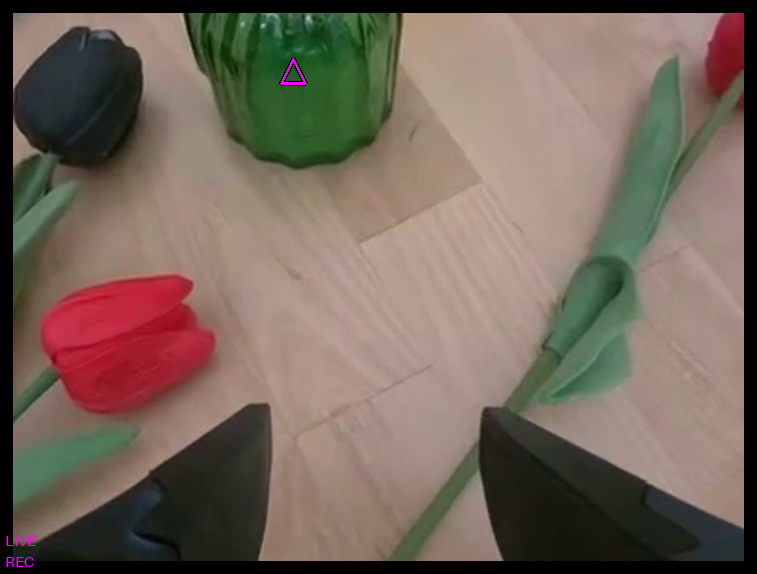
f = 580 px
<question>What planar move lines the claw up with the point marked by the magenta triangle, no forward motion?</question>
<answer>19mm left, 65mm up</answer>
